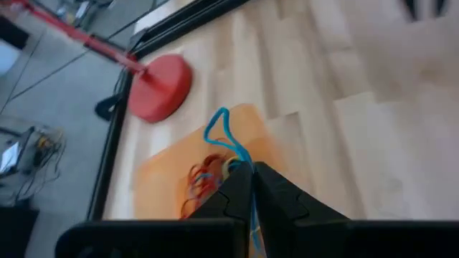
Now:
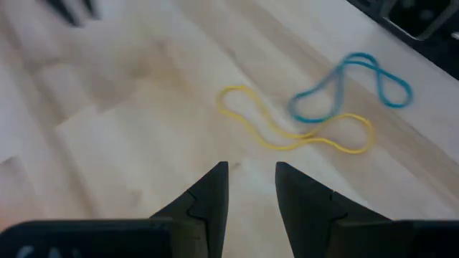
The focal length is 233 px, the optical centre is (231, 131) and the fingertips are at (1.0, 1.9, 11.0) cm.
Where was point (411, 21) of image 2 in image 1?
out of view
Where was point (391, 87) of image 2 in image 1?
out of view
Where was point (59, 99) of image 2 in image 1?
[341, 80]
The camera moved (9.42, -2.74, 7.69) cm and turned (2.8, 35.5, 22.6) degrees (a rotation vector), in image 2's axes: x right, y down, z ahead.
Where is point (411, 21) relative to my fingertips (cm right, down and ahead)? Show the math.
Same point in image 1: out of view, so can't triangulate
Depth ≈ 20.2 cm
Right of the camera ≈ 15.8 cm
Down from the camera ≈ -9.6 cm
From the fingertips = (right, down, depth) - fingertips = (15.8, -9.6, 20.2) - (1.0, 1.9, 11.0) = (14.8, -11.5, 9.2) cm
Between the fingers? no
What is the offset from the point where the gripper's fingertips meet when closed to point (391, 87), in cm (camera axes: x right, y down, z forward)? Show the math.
Same point in image 1: out of view, so can't triangulate
Depth ≈ 20.9 cm
Right of the camera ≈ 14.5 cm
Down from the camera ≈ -4.0 cm
From the fingertips = (right, down, depth) - fingertips = (14.5, -4.0, 20.9) - (1.0, 1.9, 11.0) = (13.5, -5.9, 9.9) cm
Between the fingers? no
